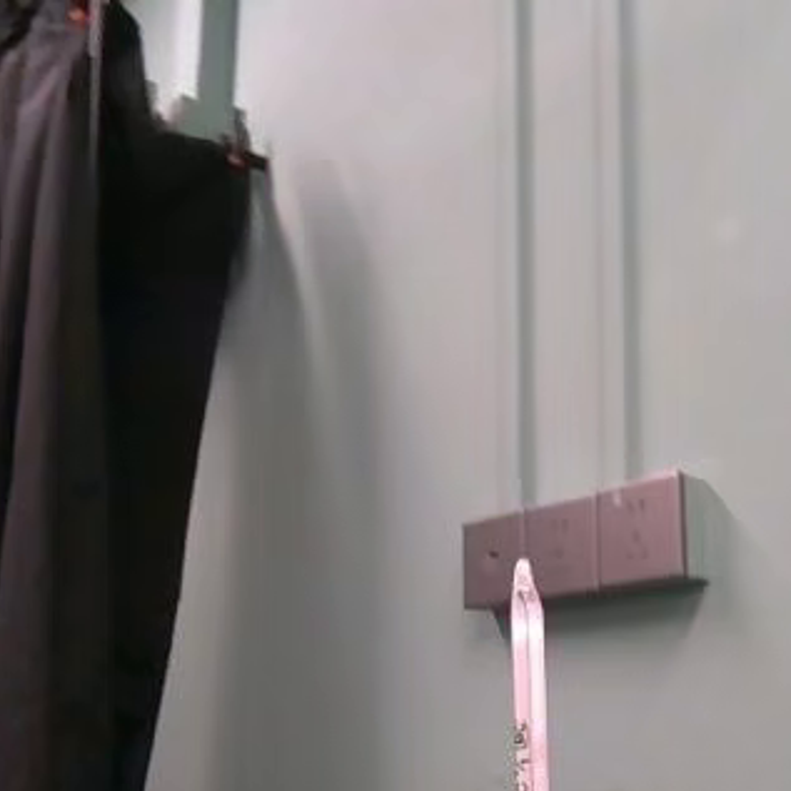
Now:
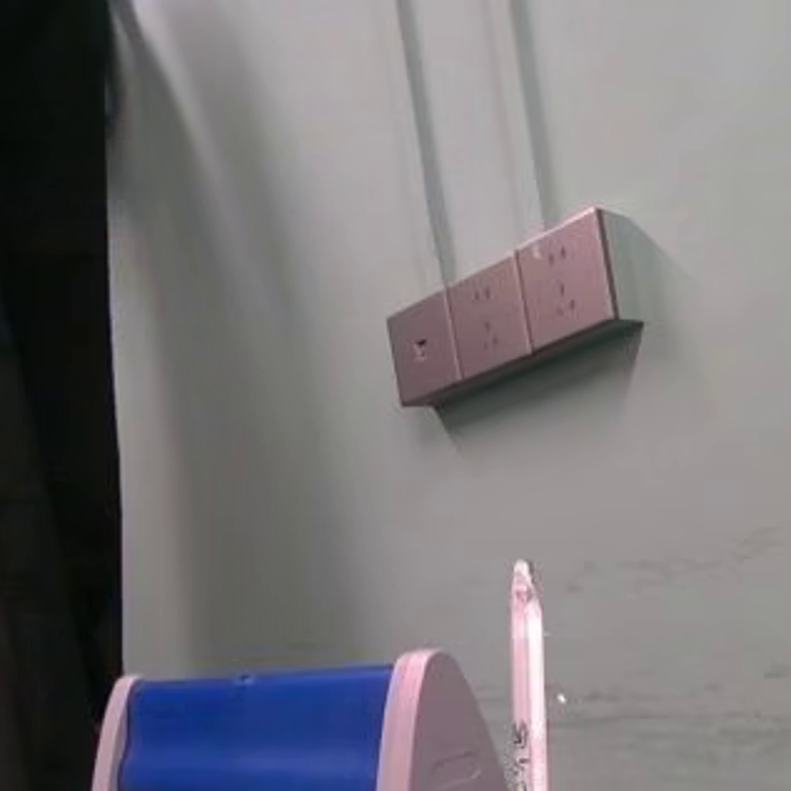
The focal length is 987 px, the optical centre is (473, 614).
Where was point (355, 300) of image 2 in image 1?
[435, 502]
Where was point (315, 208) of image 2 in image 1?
[410, 407]
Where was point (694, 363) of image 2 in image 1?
[752, 628]
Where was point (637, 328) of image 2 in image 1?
[701, 585]
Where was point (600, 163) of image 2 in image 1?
[686, 428]
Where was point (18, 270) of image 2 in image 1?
[122, 411]
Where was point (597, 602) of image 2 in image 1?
out of view
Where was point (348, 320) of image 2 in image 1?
[424, 514]
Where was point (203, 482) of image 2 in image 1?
[255, 632]
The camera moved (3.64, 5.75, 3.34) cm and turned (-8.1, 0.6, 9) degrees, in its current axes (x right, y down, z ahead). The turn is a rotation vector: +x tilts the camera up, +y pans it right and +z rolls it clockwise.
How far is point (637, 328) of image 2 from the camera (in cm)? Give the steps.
Same point in image 1: (701, 585)
Lens distortion: small
With the camera's turn undone = (701, 585) rotated by (8.1, -0.6, -9) degrees = (675, 409)
Disparity in y = 409 - 328 = 81 px
Pixels from centre = 409 - 614 = -205 px
Depth = (focal length * move down - pixels from centre * move ahead) / disparity = (987 * 5.75 - (-205) * 3.34) / 81 = (5675.25 - (-684.7)) / 81 = 6359.95 / 81 = 78.5 cm
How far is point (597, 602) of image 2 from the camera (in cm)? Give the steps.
Same point in image 1: out of view, so can't triangulate
Estimated depth ~ 83.3 cm
